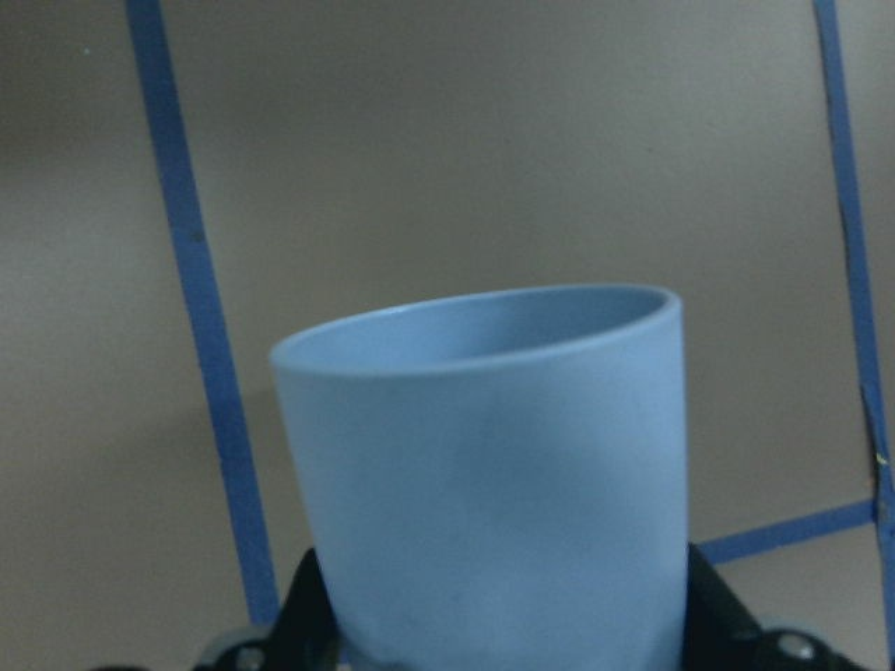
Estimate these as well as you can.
Quick one: lateral offset from the jaws to the cup near (490,441)? -> I'd say 0.5 centimeters left.
on the wrist cam picture how far up or down is the cup near (490,441) from where the fingers aim -> Move 4.8 centimeters up.
depth from camera for the cup near (490,441) -> 10.1 centimeters.
